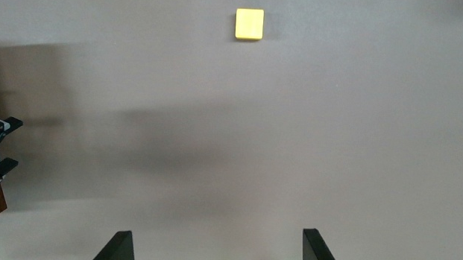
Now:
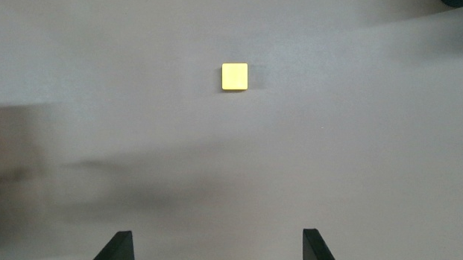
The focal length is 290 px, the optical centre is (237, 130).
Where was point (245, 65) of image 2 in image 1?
[261, 11]
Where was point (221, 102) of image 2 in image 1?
[234, 52]
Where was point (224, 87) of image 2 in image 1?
[237, 35]
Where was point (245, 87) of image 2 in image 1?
[260, 37]
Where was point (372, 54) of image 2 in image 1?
[399, 8]
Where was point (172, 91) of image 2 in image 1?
[182, 37]
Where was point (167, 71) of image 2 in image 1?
[177, 15]
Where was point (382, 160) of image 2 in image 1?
[395, 122]
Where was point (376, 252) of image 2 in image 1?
[377, 213]
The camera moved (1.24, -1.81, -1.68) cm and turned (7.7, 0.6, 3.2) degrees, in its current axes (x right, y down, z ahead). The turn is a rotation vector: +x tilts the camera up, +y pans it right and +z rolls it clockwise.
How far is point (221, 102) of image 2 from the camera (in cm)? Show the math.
Match in image 1: (234, 52)
Lens distortion: small
With the camera's turn undone = (234, 52) rotated by (-7.7, -0.6, -3.2) degrees = (228, 93)
Disparity in y = 93 - 102 = -9 px, too small to triangulate
Estimated depth ~ 61.2 cm
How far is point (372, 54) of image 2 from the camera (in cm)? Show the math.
Match in image 1: (399, 8)
Lens distortion: small
With the camera's turn undone = (399, 8) rotated by (-7.7, -0.6, -3.2) degrees = (382, 44)
Disparity in x = 382 - 372 = 10 px
Pixels from centre = 382 - 237 = 145 px
Depth = (focal length * move right - pixels from centre * move ahead) / disparity = (290 * 1.24 - 145 * (-1.68)) / 10 = (359.6 - (-243.6)) / 10 = 603.2 / 10 = 60.3 cm
